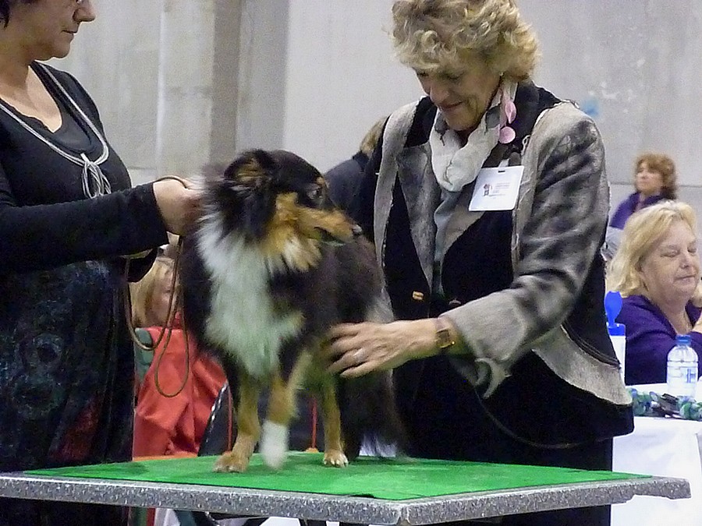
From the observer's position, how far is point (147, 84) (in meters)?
14.1

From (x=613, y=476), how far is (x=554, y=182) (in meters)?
0.52

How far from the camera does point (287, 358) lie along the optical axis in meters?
3.18

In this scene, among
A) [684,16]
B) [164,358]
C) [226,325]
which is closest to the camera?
[226,325]

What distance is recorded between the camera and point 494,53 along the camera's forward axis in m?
3.54

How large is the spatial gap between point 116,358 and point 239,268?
22.6 inches

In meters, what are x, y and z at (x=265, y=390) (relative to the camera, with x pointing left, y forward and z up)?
(0.13, 3.29, -0.20)

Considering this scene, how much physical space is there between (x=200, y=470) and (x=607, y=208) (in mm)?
822

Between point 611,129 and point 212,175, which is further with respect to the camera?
point 611,129

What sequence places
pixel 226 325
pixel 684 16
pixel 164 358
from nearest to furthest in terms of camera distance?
pixel 226 325 < pixel 164 358 < pixel 684 16

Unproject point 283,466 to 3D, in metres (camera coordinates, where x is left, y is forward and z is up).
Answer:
(0.11, 3.30, -0.32)

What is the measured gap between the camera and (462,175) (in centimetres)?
360

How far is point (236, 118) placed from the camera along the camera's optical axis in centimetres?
1311

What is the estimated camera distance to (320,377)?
3.41m

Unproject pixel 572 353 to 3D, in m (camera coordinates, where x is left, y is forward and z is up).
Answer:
(-0.37, 3.49, -0.15)

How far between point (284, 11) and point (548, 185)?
9727 mm

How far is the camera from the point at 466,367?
345 centimetres

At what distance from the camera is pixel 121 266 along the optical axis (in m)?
3.71

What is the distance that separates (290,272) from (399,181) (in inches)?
26.5

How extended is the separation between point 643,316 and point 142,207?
4246 mm

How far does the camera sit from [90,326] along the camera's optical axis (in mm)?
3564

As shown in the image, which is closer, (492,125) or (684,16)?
(492,125)

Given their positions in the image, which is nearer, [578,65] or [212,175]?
[212,175]
